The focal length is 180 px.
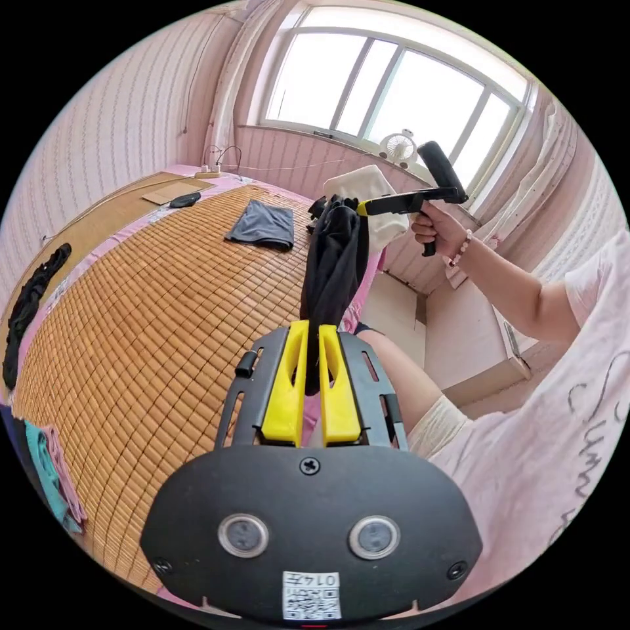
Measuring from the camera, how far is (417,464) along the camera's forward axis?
0.143 feet

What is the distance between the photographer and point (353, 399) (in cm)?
7.3

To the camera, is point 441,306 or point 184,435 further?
point 441,306

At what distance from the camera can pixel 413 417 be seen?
1.119 feet

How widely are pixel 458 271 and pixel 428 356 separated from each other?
0.817 metres

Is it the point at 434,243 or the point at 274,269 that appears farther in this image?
the point at 274,269

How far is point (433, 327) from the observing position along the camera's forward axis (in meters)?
1.516

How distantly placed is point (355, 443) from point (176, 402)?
442mm

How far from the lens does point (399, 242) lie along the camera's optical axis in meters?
1.639

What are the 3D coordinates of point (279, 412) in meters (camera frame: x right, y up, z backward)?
(-0.015, -0.036, -0.067)

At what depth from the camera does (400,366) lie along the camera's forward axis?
42.9cm

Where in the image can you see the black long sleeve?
(336, 263)

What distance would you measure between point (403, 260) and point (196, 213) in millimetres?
1845

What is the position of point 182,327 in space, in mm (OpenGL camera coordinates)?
(-361, -18, -422)

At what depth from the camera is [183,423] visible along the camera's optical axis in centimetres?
30.2

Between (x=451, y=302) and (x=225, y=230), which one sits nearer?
(x=225, y=230)

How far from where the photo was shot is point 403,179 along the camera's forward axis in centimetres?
117.4

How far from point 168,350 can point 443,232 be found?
66.7 cm
